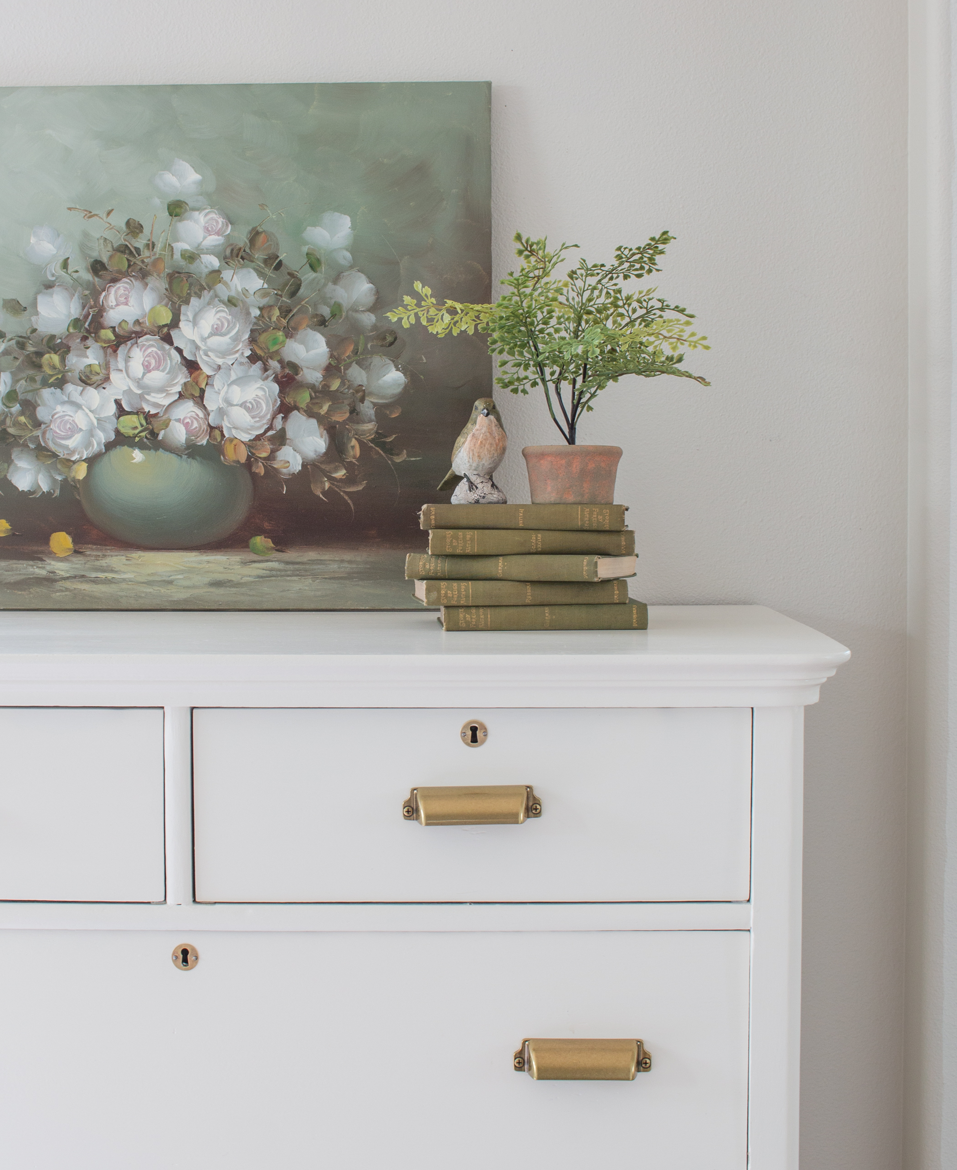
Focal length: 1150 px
In this image, the depth of the potted plant is roughly 35.9in.
The distance from the bird figurine located at x=477, y=458 to the potted plant located at x=571, y=349 is 4.8in.
The depth at the terracotta pot is 37.6in.
The straight-line distance between the terracotta pot located at x=572, y=474 and the green hardcover book located at x=518, y=567 is 3.8in.
From the lens, the green hardcover book located at x=518, y=567 is about 36.2in away.
The bird figurine lies at roughly 38.1in from the camera.
